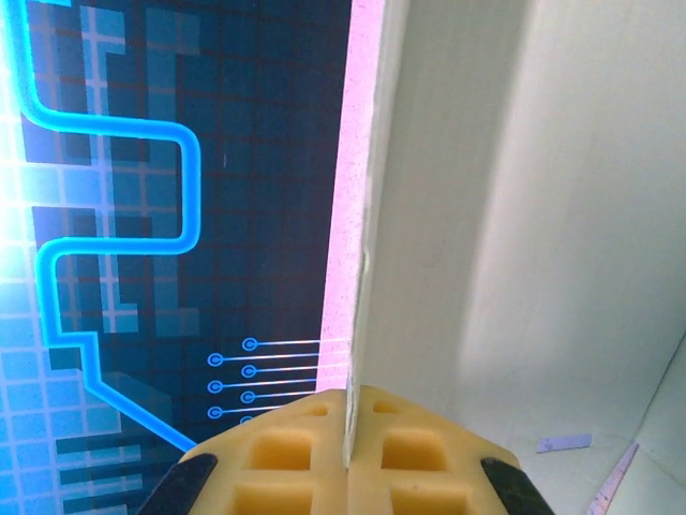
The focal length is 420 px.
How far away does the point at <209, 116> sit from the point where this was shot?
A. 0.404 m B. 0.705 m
A. 0.404 m
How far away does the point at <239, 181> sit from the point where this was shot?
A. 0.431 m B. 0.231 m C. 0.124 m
A. 0.431 m
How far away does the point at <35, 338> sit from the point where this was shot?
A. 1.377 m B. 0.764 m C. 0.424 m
C. 0.424 m
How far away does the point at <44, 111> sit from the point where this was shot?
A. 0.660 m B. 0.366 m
B. 0.366 m
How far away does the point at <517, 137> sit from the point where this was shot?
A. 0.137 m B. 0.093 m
A. 0.137 m
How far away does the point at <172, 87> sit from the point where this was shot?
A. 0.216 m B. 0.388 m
B. 0.388 m
